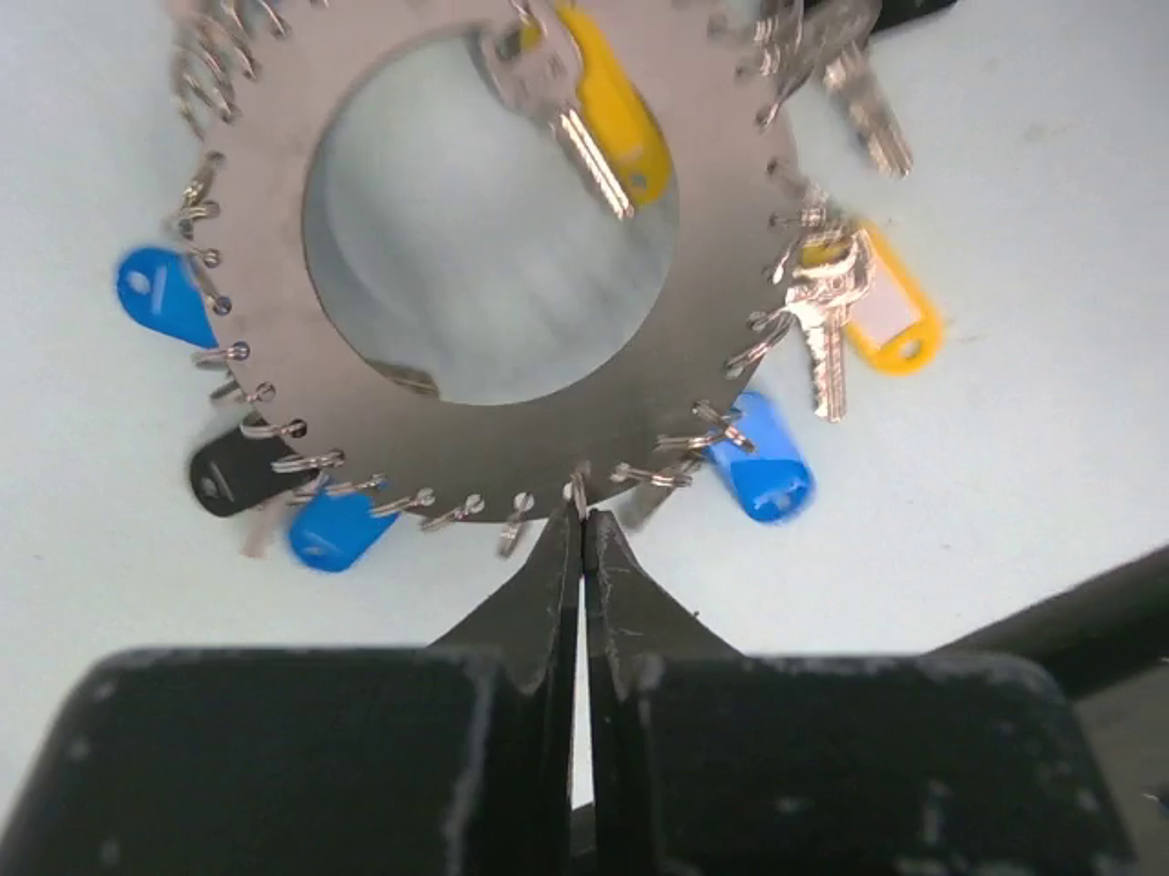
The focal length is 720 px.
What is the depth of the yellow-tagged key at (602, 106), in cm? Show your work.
Physical size ≈ 1.4 cm
Opposite edges: (582, 118), (633, 89)
Size in pixels = sqrt((633 - 582)^2 + (118 - 89)^2) = 59 px
Depth = focal length * physical size / size in pixels = 720 * 1.4 / 59 = 17.1 cm
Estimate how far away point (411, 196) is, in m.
0.19
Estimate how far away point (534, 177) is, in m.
0.19
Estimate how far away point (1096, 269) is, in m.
0.20
